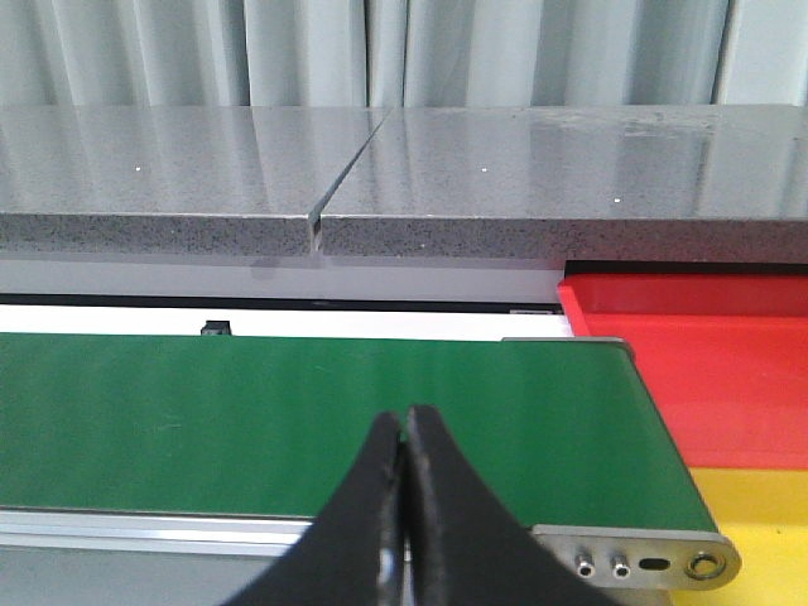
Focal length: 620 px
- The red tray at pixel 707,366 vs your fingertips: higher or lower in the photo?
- higher
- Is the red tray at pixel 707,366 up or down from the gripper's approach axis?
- down
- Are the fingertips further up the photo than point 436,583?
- yes
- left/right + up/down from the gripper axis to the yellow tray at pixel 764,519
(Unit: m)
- 0.194 meters right / 0.166 meters down
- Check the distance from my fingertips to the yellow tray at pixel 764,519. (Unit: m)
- 0.312 meters
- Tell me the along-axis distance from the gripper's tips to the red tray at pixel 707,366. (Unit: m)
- 0.339 meters
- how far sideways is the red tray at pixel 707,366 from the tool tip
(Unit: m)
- 0.234 meters right
